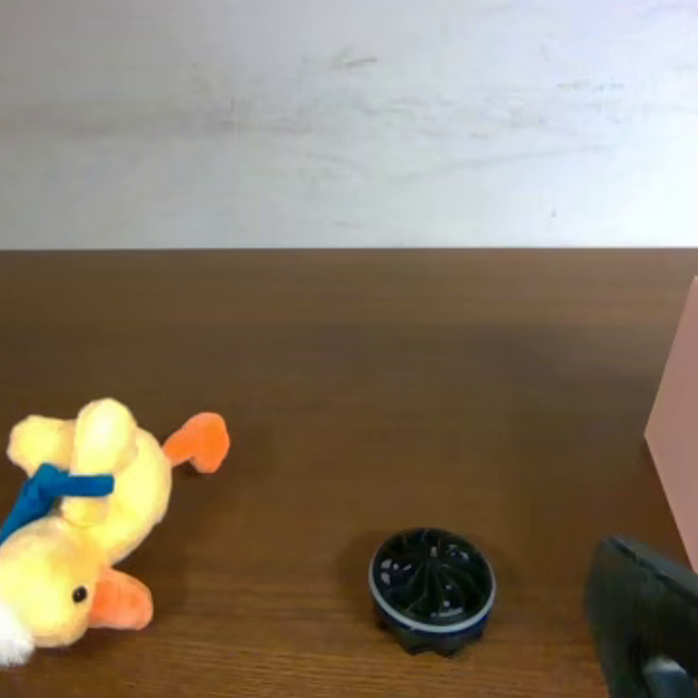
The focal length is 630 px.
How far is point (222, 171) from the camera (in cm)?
60.2
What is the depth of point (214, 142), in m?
0.589
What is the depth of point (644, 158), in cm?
54.8
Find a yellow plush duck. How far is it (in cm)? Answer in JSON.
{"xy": [94, 462], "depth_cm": 27.6}
